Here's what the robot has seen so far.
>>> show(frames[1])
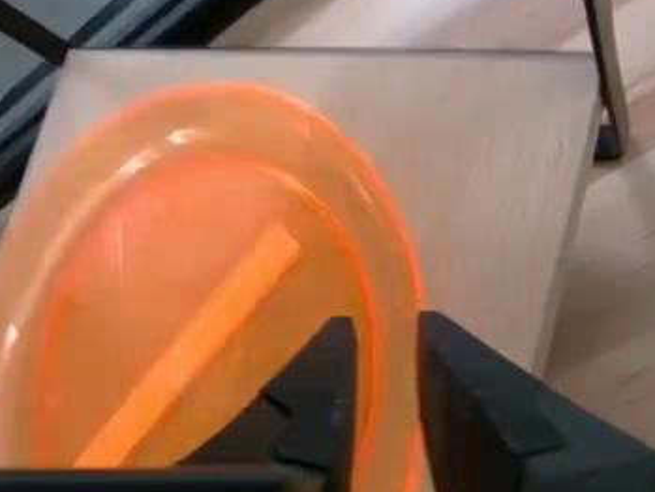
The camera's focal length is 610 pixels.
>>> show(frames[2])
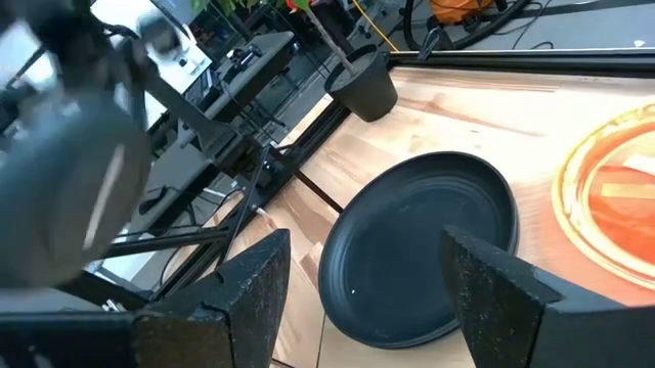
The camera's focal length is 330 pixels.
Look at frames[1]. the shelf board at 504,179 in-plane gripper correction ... Right: 29 mm / up: 19 mm.
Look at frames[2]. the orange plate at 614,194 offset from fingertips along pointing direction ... 130 mm.
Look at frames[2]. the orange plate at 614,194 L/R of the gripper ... Right.
